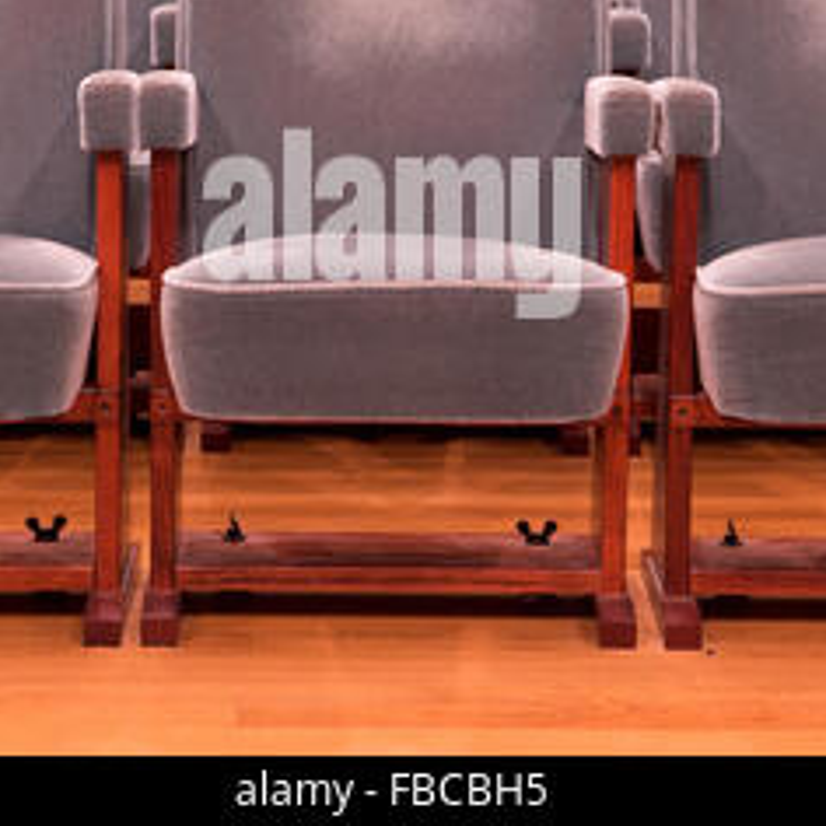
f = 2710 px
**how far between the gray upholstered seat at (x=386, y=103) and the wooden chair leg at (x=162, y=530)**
0.56 meters

